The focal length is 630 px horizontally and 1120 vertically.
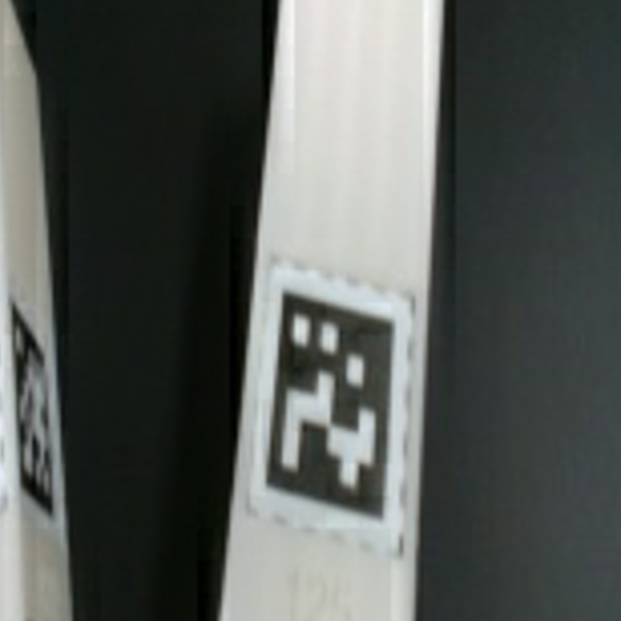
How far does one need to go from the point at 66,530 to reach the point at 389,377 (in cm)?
7.1

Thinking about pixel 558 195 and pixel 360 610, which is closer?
pixel 360 610

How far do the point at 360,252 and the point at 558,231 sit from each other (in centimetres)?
6.3

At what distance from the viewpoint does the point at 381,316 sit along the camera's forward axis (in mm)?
113

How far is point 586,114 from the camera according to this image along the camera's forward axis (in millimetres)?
161

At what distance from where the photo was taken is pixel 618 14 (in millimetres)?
167

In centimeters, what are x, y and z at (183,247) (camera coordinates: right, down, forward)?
(-2.9, -0.8, 14.5)

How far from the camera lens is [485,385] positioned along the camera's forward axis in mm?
146

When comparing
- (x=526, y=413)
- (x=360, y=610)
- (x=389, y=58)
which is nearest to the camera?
(x=360, y=610)

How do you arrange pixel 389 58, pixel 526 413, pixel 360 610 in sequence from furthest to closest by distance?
pixel 526 413 > pixel 389 58 > pixel 360 610

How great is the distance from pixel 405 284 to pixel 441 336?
3.5cm

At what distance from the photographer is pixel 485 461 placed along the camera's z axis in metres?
0.142

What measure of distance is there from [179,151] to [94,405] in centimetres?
3.9

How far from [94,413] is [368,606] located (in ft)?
0.220

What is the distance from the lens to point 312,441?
0.108 metres

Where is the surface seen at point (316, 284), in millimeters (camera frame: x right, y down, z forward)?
(1, -3, 114)

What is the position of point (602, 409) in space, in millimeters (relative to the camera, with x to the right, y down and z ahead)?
(65, 13, 147)

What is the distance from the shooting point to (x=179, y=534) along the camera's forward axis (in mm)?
133

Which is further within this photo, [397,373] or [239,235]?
[239,235]

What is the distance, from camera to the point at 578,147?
15.9 cm

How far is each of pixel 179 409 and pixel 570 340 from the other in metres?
0.089

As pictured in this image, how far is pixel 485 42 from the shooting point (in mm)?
163

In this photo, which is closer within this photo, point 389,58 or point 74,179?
point 389,58
